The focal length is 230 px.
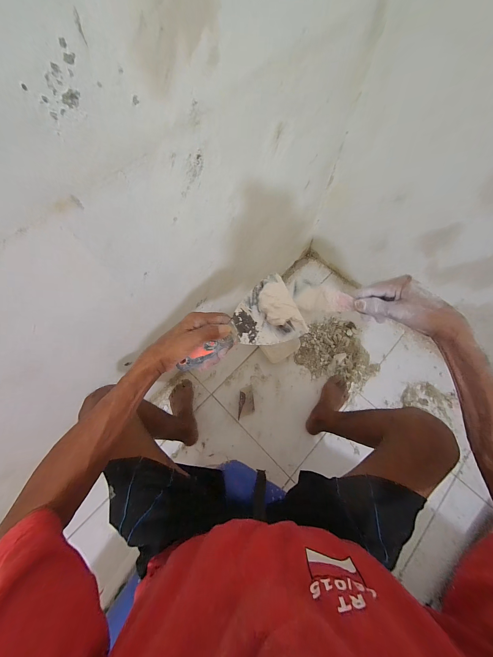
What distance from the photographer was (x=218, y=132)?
373 mm

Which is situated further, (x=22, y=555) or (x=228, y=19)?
(x=228, y=19)

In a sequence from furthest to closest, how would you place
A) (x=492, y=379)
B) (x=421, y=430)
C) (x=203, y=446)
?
(x=203, y=446) → (x=421, y=430) → (x=492, y=379)

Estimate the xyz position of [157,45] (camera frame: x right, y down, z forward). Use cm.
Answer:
(-9.7, -30.9, 25.4)

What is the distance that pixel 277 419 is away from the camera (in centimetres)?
88.1

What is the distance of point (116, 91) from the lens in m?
0.254

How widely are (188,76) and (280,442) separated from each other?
948 millimetres

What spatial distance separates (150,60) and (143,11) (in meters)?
0.033

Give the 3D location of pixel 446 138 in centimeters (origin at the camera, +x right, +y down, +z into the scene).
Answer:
(49.3, -46.7, 57.3)

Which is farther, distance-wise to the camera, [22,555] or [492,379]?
[492,379]

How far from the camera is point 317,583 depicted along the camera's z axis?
252mm

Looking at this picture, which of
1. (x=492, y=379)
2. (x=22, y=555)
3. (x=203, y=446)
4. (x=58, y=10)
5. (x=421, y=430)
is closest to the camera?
(x=58, y=10)

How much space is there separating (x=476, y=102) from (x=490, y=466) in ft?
2.368

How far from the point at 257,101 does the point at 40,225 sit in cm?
38.7

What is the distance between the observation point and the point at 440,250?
730mm

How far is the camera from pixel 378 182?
29.20 inches

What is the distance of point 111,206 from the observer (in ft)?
1.092

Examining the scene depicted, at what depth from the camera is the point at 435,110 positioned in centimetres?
55.8

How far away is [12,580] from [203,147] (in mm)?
551

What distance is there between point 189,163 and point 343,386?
33.65 inches

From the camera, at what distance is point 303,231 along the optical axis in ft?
3.139

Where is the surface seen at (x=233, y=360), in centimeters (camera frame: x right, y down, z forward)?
(-5.4, 13.3, 96.7)

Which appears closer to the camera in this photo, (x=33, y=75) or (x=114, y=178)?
(x=33, y=75)
